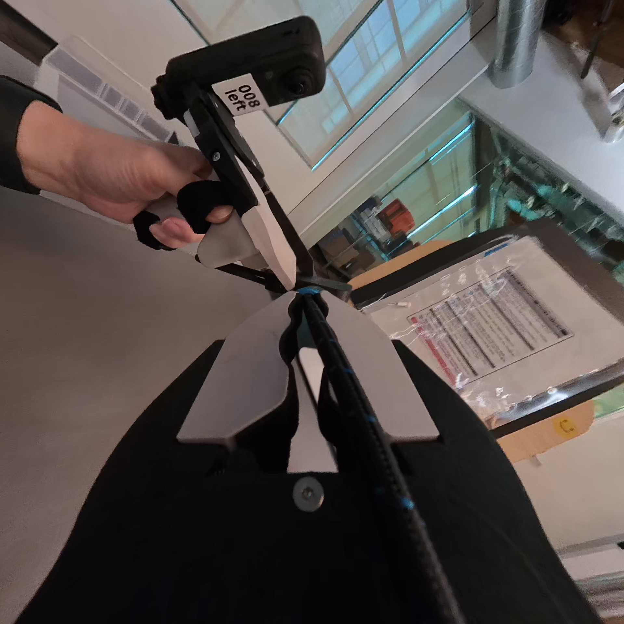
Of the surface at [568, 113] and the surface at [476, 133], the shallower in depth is the surface at [568, 113].
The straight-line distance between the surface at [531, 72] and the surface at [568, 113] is 2.0 feet.
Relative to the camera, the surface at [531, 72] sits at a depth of 8.1 feet.
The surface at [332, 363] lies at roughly 0.3 feet from the camera.
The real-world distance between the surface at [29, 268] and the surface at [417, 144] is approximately 12.6 feet.
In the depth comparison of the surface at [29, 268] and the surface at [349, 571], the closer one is the surface at [349, 571].
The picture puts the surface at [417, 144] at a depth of 10.4 feet.
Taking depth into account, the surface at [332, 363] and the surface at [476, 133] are 17.1 feet apart.
